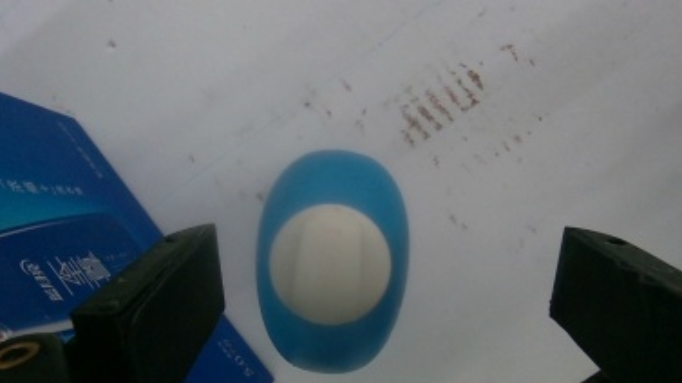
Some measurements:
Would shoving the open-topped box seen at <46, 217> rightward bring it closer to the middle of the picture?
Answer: yes
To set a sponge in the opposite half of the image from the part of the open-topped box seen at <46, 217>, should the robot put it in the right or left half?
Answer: right
